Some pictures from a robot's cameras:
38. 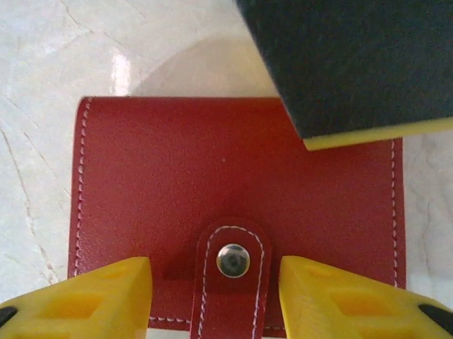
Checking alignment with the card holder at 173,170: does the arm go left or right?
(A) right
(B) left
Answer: (B)
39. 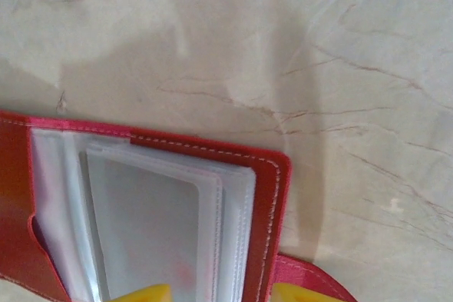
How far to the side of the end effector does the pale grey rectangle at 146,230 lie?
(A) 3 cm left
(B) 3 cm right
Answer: (A)
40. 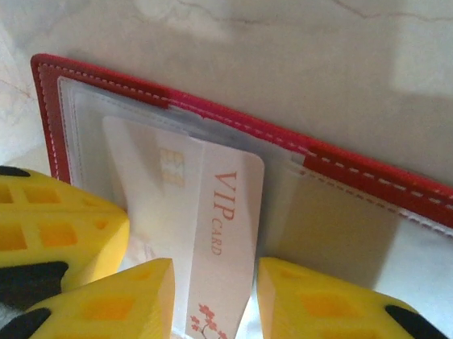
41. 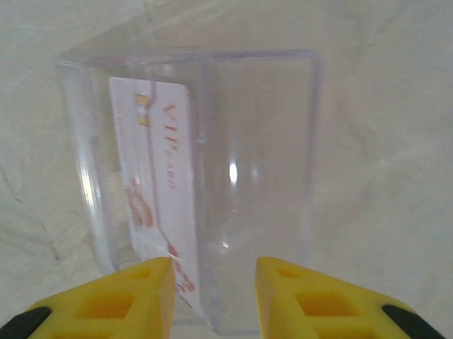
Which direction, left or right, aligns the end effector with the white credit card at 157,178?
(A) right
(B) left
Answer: (B)
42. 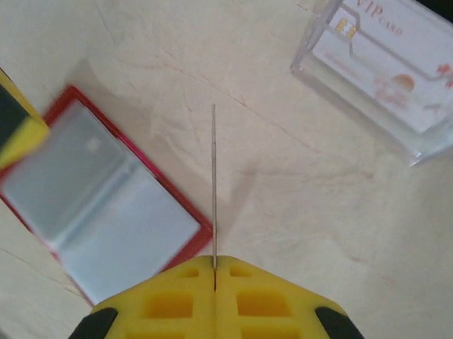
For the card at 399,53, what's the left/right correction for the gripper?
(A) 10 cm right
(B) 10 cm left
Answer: (A)
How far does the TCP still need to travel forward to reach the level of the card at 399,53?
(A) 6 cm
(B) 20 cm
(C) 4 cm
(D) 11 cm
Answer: (D)
